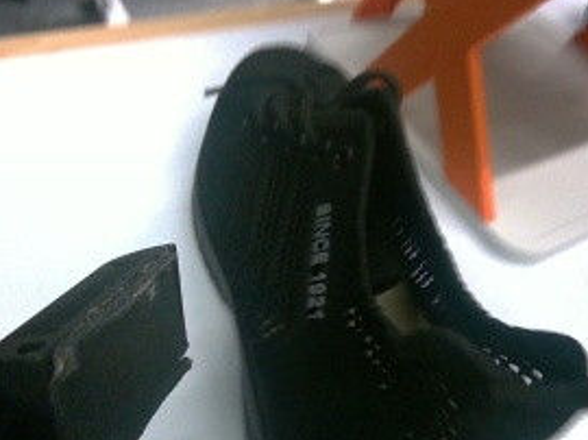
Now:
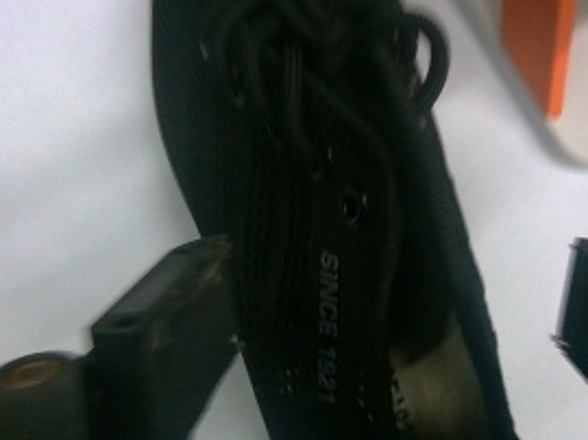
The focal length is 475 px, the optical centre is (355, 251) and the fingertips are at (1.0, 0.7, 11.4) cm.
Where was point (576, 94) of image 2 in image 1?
[506, 213]
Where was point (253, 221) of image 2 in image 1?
[267, 212]
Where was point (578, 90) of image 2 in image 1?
[506, 210]
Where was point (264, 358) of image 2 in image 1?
[250, 317]
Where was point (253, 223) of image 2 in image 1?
[267, 213]
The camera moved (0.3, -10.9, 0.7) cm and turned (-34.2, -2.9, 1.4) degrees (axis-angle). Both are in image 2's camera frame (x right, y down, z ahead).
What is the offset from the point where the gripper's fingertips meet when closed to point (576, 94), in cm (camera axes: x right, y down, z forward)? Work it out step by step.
Match in image 1: (506, 213)
Lens distortion: small
Without the rotation = (506, 213) rotated by (34.2, 2.9, -1.4) degrees = (576, -142)
Shift in y = -142 - 94 = -236 px
Pixels from centre = -142 - 251 = -393 px
Depth = (focal length * move down - pixels from centre * move ahead) / shift = (475 * (-10.9) - (-393) * 0.7) / (-236) = (-5177.5 - (-275.1)) / (-236) = -4902.4 / (-236) = 20.8 cm
Right of the camera = (x - centre x) * depth / focal length = (576 - 355) * 20.8 / 475 = 9.7 cm
Down from the camera = (y - centre y) * depth / focal length = (94 - 251) * 20.8 / 475 = -6.9 cm
From the fingertips = (right, down, depth) - fingertips = (9.7, -6.9, 20.8) - (1.0, 0.7, 11.4) = (8.7, -7.6, 9.4) cm
Between the fingers? no
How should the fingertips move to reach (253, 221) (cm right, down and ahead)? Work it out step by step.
Match in image 1: (267, 212)
Lens distortion: small
Without the rotation = (267, 212) rotated by (34.2, 2.9, -1.4) degrees = (266, -127)
Shift in y = -127 - 221 = -348 px
Pixels from centre = -127 - 251 = -378 px
Depth = (focal length * move down - pixels from centre * move ahead) / shift = (475 * (-10.9) - (-378) * 0.7) / (-348) = (-5177.5 - (-264.6)) / (-348) = -4912.9 / (-348) = 14.1 cm
Right of the camera = (x - centre x) * depth / focal length = (253 - 355) * 14.1 / 475 = -3.0 cm
Down from the camera = (y - centre y) * depth / focal length = (221 - 251) * 14.1 / 475 = -0.9 cm
From the fingertips = (right, down, depth) - fingertips = (-3.0, -0.9, 14.1) - (1.0, 0.7, 11.4) = (-4.0, -1.6, 2.7) cm
Between the fingers? no
